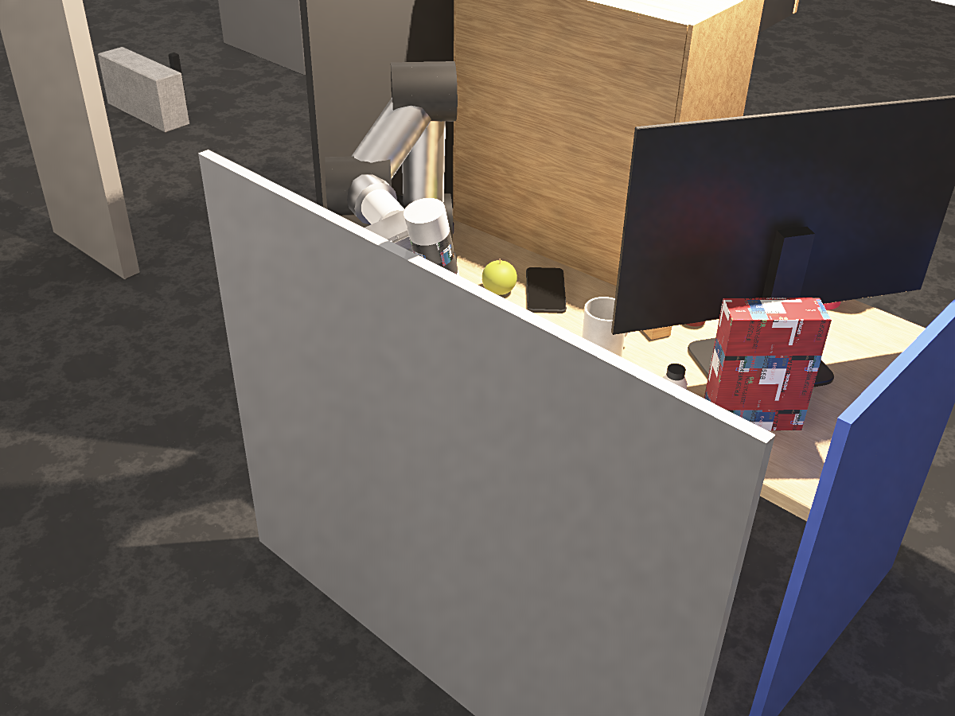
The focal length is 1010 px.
Input: Report the point-to-point distance between the phone seen at (x=545, y=290) and the monitor seen at (x=781, y=211).
A. 0.74 meters B. 0.52 meters
Output: B.
Input: Can you measure pixel (x=922, y=676) to the box seen at (x=767, y=359)?
A. 1.59 meters B. 0.87 meters
Output: B.
Input: Of the box seen at (x=767, y=359) and the phone seen at (x=545, y=290), which one is farther from the camera?
A. the box B. the phone
Output: B.
Input: Is pixel (x=544, y=478) located more distant from the camera compared to pixel (x=820, y=382)?
A. No B. Yes
Output: A.
Input: Looking at this photo, what's the depth of the monitor seen at (x=781, y=211)?
A. 0.36 meters B. 0.76 meters C. 1.62 meters
Output: C.
Input: Give the depth of pixel (x=610, y=259) relative to the camera.
A. 1.99 meters B. 4.31 meters
Output: A.
Input: Does pixel (x=432, y=337) fall at a range of less than 3 meters from the camera?
A. Yes B. No
Output: A.
Input: Is pixel (x=828, y=346) less than 1 meter away from where the picture was taken?
A. Yes B. No
Output: B.
